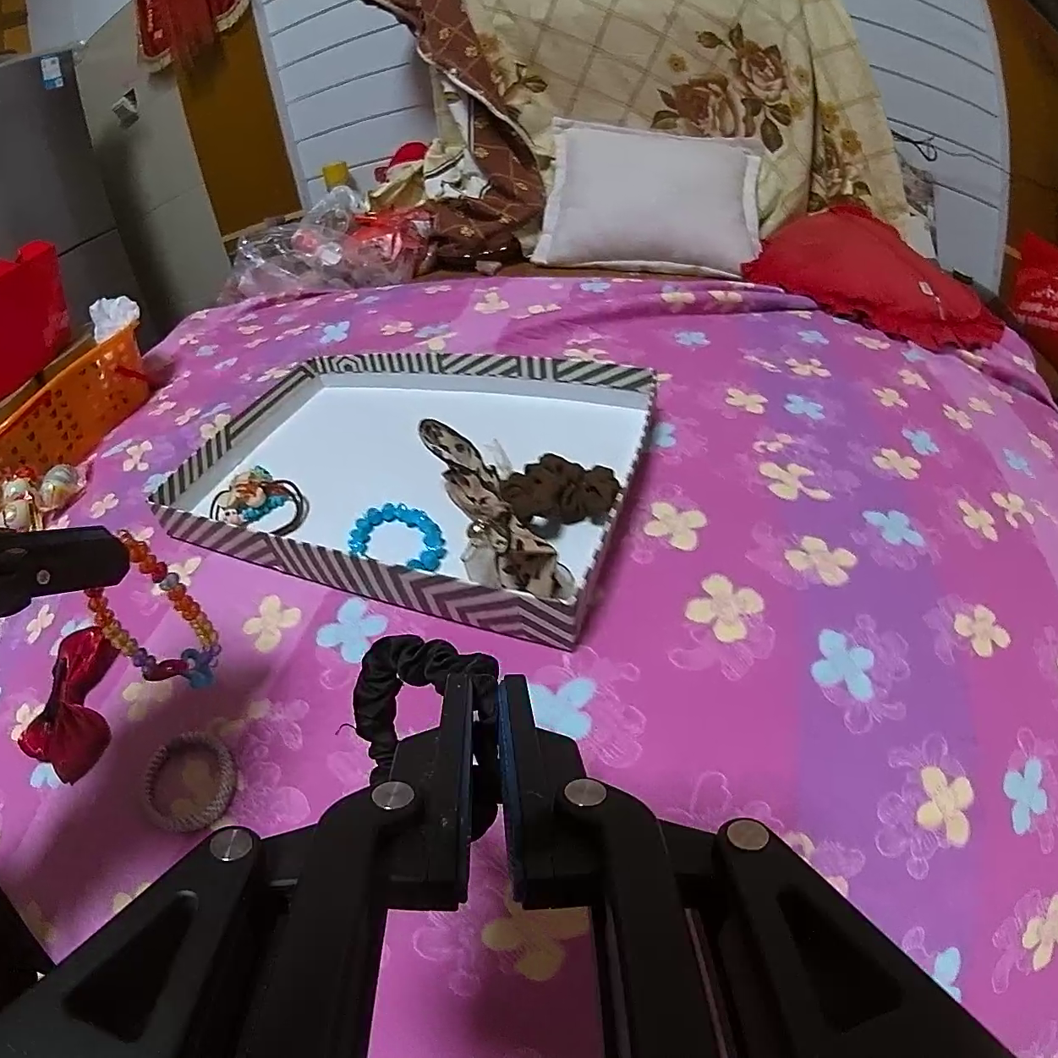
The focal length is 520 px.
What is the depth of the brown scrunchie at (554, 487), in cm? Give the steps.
Physical size: about 6.8 cm
Edge pixels: (501, 489), (620, 489)
Size in the image = 620 - 501 = 119 px
Distance from the camera = focal length * physical size / size in the image = 520 * 6.8 / 119 = 29.7 cm
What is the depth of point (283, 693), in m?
0.250
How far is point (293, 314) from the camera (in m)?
0.761
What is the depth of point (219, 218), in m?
1.189
